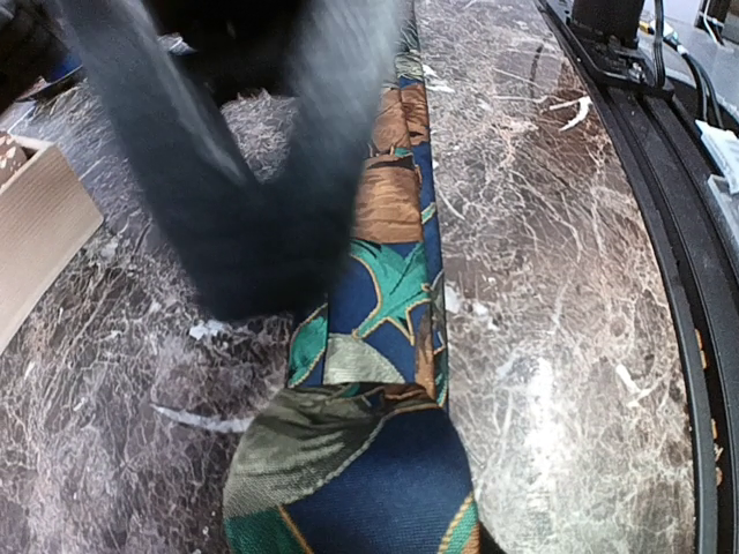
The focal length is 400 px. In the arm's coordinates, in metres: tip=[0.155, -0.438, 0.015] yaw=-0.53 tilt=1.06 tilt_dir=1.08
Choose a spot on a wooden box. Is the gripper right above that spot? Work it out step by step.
Wooden box: pixel (50, 216)
Going straight down, the gripper lands at: (371, 491)
Offset right in the picture ≈ -0.146 m
Offset up in the picture ≈ 0.099 m
Picture right, in the arm's axes = (cos(yaw), sin(yaw)) = (cos(-0.53), sin(-0.53)) = (0.863, -0.506)
Picture up, in the arm's axes = (-sin(yaw), cos(yaw)) = (0.506, 0.863)
Move = offset right × picture right + offset up × picture up = -0.146 × (0.863, -0.506) + 0.099 × (0.506, 0.863) = (-0.076, 0.159) m
Target = tip + move = (0.155, -0.438) + (-0.076, 0.159) = (0.079, -0.279) m
Length of the move = √((-0.076)² + 0.159²) = 0.176 m
Lined up (within 0.02 m)? 0.176 ≥ 0.02, so no
